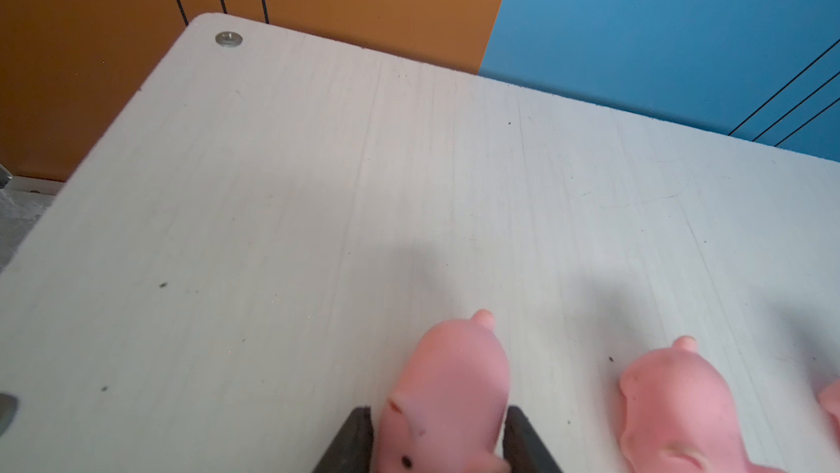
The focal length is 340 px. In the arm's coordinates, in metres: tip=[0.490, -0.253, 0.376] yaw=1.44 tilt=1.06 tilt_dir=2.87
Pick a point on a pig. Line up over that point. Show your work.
Pig: pixel (444, 408)
Where the gripper would land: (434, 428)
Gap right in the image: about -0.003 m
Gap up in the image: about 0.003 m
Image right, in the arm's axes = (cos(yaw), sin(yaw)) = (cos(1.44), sin(1.44)) = (0.130, 0.991)
Image up, in the arm's axes = (-sin(yaw), cos(yaw)) = (-0.991, 0.130)
Move = gap right * image right + gap up * image up = -0.003 * (0.130, 0.991) + 0.003 * (-0.991, 0.130) = (-0.003, -0.003) m
Goal = tip + move = (0.490, -0.253) + (-0.003, -0.003) = (0.487, -0.256) m
Length of the move = sqrt((-0.003)^2 + (-0.003)^2) = 0.004 m
Lined up before moving (within 0.02 m)? 0.004 < 0.02, so yes
